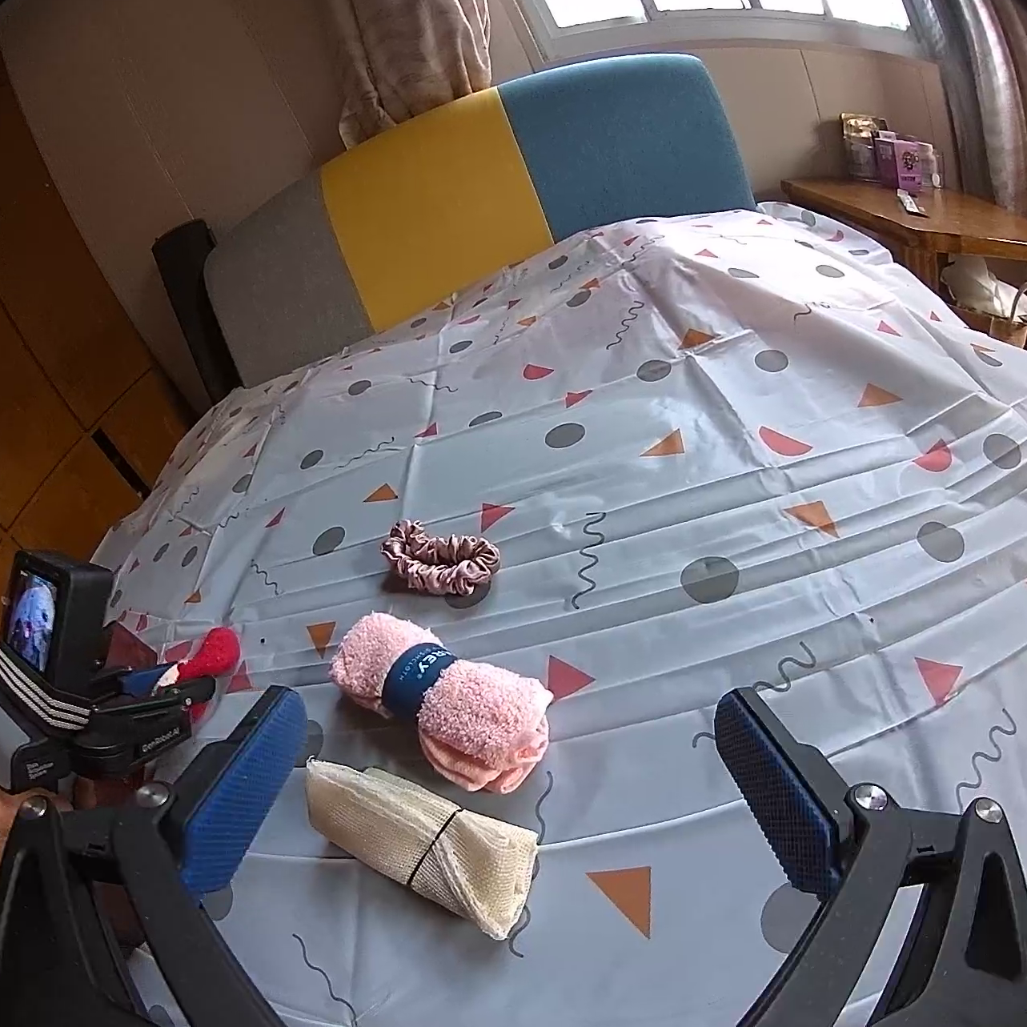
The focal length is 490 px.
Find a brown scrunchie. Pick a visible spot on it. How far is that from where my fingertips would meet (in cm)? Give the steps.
Where the fingertips would meet: at (513, 681), depth ≈ 12.9 cm
Brown scrunchie: at (442, 565), depth ≈ 29.6 cm
Forward = object depth − fingertip depth = 29.6 − 12.9 = 16.7 cm
Right of the fingertips ≈ -4.2 cm
Down from the fingertips ≈ -2.5 cm
Straight-line distance = √(forward² + right² + down²) = √(16.7² + (-4.2)² + (-2.5)²) = 17.4 cm
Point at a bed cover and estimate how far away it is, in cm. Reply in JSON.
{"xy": [794, 499], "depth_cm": 24.7}
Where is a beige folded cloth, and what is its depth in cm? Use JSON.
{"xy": [426, 844], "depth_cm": 17.2}
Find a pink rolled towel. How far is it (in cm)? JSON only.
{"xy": [446, 712], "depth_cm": 20.0}
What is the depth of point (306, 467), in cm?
49.8
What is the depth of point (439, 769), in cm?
20.2
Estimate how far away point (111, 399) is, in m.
1.028
